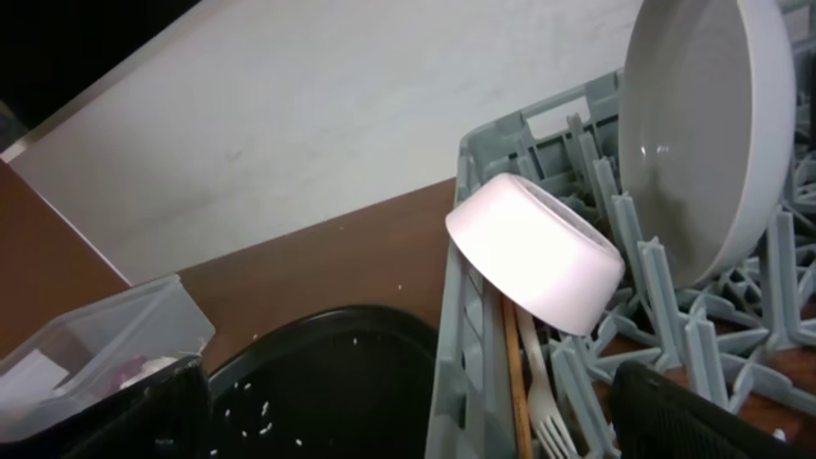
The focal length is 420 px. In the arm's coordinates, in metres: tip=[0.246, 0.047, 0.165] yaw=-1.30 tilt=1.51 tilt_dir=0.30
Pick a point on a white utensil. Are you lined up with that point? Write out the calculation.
White utensil: pixel (545, 415)
Going straight down, the gripper lands: below the picture
Error right in the picture ≈ 0.013 m
Error up in the picture ≈ 0.093 m
Picture right, in the arm's axes = (cos(yaw), sin(yaw)) = (cos(-1.30), sin(-1.30)) = (0.267, -0.964)
Picture up, in the arm's axes = (-sin(yaw), cos(yaw)) = (0.964, 0.267)
Move = error right × picture right + error up × picture up = 0.013 × (0.267, -0.964) + 0.093 × (0.964, 0.267) = (0.093, 0.012) m
Target = tip + move = (0.246, 0.047) + (0.093, 0.012) = (0.339, 0.059) m
Length of the move = √(0.093² + 0.012²) = 0.094 m
Lined up (within 0.02 m)? 0.094 ≥ 0.02, so no
